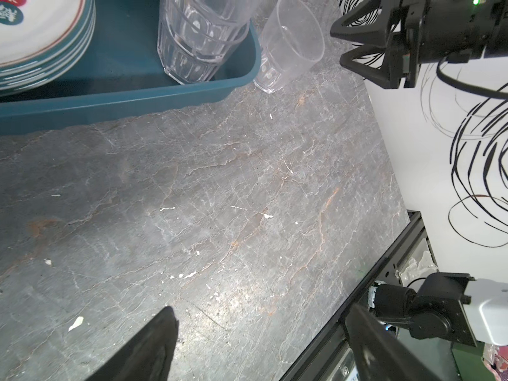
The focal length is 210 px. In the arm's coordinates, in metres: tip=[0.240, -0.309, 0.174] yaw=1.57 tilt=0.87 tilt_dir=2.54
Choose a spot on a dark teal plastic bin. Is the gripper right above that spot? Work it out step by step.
Dark teal plastic bin: pixel (116, 85)
Where the gripper would land: (175, 274)
Gap right in the image ≈ -0.074 m
Gap up in the image ≈ 0.182 m
Image right, in the arm's axes = (cos(yaw), sin(yaw)) = (cos(1.57), sin(1.57)) = (0.001, 1.000)
Image up, in the arm's axes = (-sin(yaw), cos(yaw)) = (-1.000, 0.001)
Move = gap right × image right + gap up × image up = -0.074 × (0.001, 1.000) + 0.182 × (-1.000, 0.001) = (-0.182, -0.074) m
Goal = tip + move = (0.240, -0.309) + (-0.182, -0.074) = (0.058, -0.383) m
Length of the move = √((-0.182)² + (-0.074)²) = 0.196 m
Lined up (within 0.02 m)? 0.196 ≥ 0.02, so no
